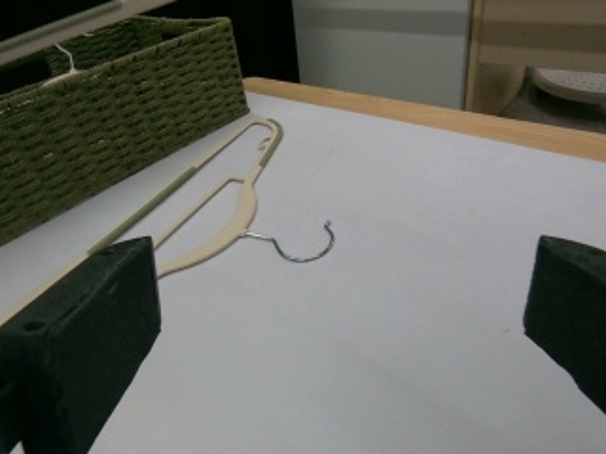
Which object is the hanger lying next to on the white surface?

The hanger is lying next to the green basket.

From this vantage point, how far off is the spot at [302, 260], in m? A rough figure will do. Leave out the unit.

0.32

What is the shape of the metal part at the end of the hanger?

A curved, open hook

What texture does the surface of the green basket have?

The basket has a woven texture.

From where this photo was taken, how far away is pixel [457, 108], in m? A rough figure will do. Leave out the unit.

1.49

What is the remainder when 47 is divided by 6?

The remainder when 47 is divided by 6 is 5.

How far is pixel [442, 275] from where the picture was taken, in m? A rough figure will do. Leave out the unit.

0.28

